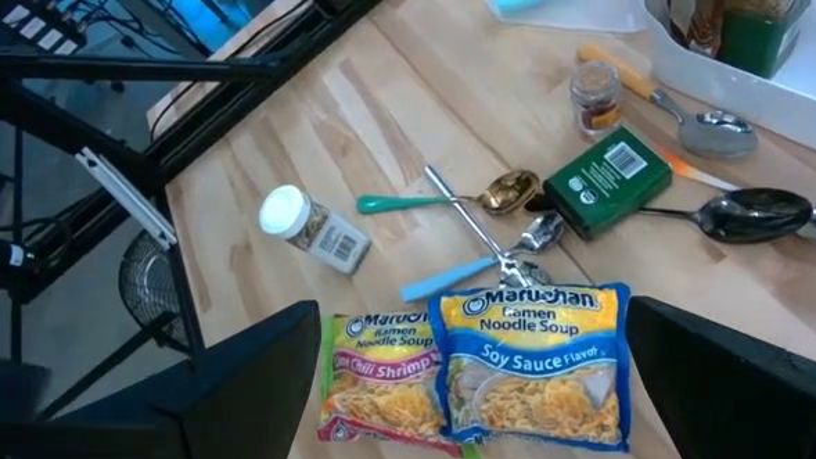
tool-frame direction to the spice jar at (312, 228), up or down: down
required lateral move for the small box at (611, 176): right
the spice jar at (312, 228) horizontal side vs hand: left
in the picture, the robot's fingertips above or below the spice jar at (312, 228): below
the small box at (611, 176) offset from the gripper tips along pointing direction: 254 mm
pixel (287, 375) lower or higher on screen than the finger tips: lower
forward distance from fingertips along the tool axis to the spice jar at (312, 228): 270 mm
